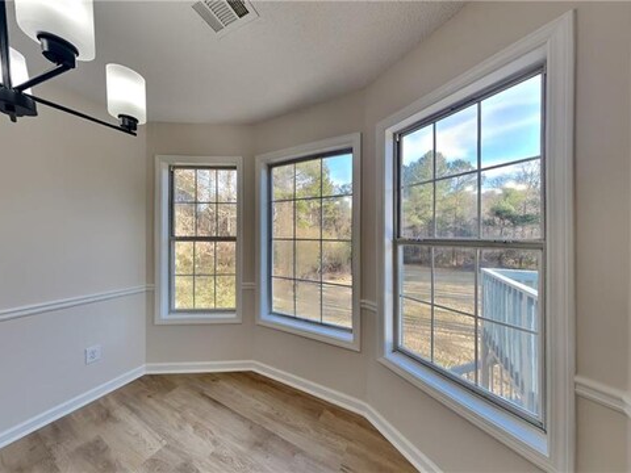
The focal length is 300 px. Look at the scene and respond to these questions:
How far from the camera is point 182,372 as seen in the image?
107 inches

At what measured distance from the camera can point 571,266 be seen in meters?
0.99

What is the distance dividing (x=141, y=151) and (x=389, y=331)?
2.57 m

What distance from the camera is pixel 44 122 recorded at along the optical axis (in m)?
1.99

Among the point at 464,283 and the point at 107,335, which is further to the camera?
the point at 107,335

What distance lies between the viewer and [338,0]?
4.31 ft

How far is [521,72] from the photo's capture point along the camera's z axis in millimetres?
1210

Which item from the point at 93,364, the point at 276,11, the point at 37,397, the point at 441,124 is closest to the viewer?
the point at 276,11

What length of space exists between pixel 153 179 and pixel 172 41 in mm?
1437

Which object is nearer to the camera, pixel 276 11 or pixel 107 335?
pixel 276 11

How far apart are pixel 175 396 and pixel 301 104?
2.49m

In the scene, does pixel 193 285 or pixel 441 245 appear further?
pixel 193 285

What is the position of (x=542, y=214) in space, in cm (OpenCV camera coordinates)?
(87, -8, 114)

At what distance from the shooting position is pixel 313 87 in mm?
2097

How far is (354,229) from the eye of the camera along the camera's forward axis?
2.16m

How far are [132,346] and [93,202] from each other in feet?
4.14

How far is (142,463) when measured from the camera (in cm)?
165

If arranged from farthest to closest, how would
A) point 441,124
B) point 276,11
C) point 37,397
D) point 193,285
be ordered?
point 193,285 → point 37,397 → point 441,124 → point 276,11

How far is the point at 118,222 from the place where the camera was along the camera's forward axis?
2499 millimetres

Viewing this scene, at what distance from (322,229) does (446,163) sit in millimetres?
1104

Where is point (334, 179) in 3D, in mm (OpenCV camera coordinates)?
(153, -454, 2363)

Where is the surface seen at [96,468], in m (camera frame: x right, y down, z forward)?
(-1.18, 1.26, 1.62)

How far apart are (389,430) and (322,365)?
0.66m
